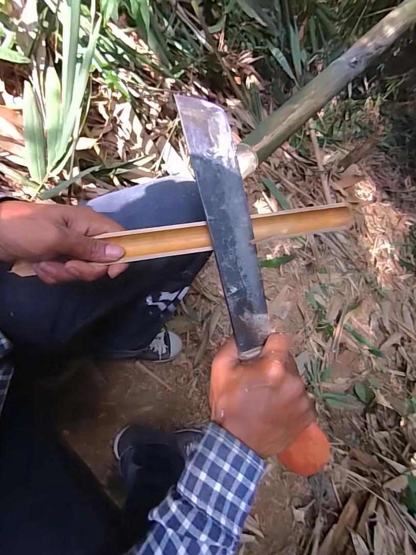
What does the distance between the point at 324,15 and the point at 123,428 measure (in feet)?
8.075

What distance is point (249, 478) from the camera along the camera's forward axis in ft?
0.827

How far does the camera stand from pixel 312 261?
4.855 ft

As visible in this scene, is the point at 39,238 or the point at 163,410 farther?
the point at 163,410

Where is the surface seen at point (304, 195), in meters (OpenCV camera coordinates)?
(0.473, -0.400, 1.453)

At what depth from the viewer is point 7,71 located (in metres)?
0.707

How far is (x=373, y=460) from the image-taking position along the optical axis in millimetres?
924

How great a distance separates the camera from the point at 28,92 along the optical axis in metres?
0.663

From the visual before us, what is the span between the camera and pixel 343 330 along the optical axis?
1416 mm

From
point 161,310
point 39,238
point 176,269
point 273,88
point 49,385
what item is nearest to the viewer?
point 39,238

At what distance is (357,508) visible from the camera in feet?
2.639

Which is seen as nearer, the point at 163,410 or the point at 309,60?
the point at 163,410

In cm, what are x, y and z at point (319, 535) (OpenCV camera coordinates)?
(25.8, 59.9, 68.6)

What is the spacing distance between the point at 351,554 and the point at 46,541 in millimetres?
750

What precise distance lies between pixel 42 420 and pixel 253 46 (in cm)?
188.9

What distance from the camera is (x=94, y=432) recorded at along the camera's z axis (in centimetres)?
62.9

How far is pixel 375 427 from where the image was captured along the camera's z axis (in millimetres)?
1092

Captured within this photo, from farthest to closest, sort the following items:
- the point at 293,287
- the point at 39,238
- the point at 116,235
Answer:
1. the point at 293,287
2. the point at 116,235
3. the point at 39,238

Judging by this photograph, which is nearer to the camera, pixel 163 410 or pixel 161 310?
pixel 161 310

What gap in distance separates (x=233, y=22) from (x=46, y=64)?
129.2cm

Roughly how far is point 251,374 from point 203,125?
232 millimetres

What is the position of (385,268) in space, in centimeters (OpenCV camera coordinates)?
(128.0, -6.5, 213.8)

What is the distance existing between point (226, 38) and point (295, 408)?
187.0 centimetres
